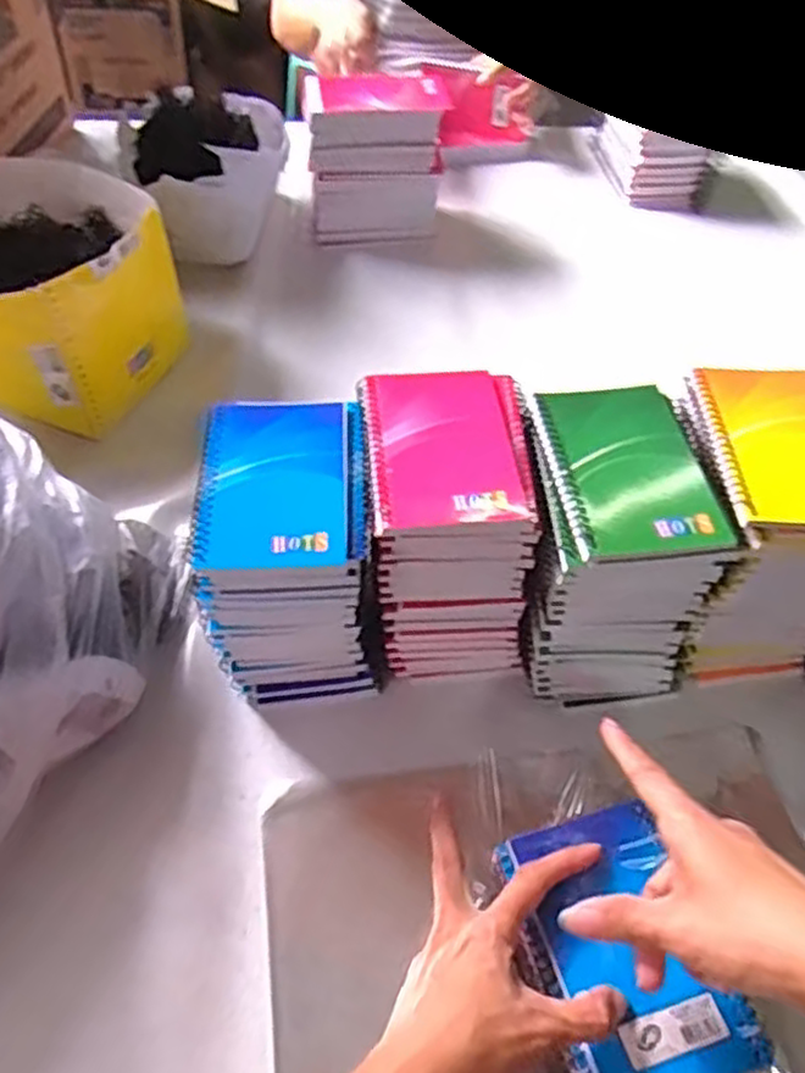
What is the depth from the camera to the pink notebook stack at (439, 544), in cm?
53.6
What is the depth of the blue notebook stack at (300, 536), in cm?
52.4
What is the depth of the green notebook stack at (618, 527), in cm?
52.0
